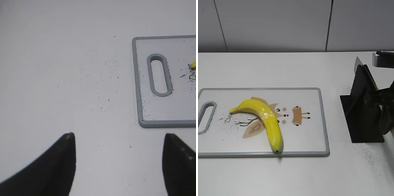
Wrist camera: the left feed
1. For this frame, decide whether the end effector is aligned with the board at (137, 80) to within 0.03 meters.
nope
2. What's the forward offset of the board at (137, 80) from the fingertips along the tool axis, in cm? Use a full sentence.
The board at (137, 80) lies ahead of the gripper tips, along the gripper axis, by 30.6 centimeters.
